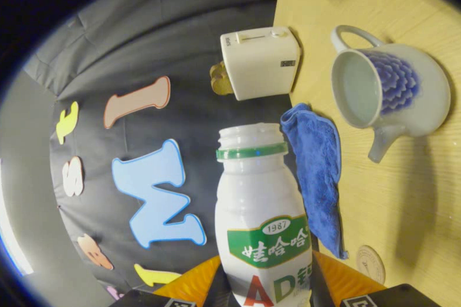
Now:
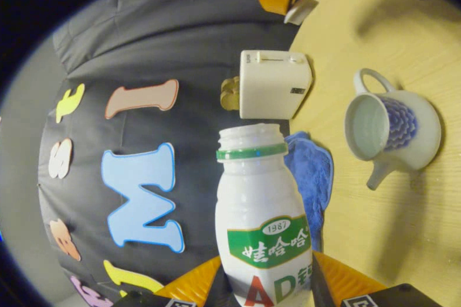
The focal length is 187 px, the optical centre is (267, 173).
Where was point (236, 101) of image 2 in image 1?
[227, 84]
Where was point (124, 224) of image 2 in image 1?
[145, 226]
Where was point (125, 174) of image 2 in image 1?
[136, 177]
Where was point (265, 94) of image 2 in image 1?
[255, 72]
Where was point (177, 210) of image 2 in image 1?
[192, 203]
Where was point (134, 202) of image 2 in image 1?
[150, 203]
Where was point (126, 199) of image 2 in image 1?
[143, 201]
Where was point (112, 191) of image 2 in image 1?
[128, 196]
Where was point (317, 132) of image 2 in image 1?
[317, 102]
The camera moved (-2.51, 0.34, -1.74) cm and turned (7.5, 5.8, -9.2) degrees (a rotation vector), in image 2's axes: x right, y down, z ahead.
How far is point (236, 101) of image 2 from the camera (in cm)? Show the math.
Match in image 1: (227, 84)
Lens distortion: too large to triangulate
Estimated depth ≈ 48.8 cm
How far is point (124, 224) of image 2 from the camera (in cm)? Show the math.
Match in image 1: (145, 226)
Lens distortion: too large to triangulate
Estimated depth ≈ 49.5 cm
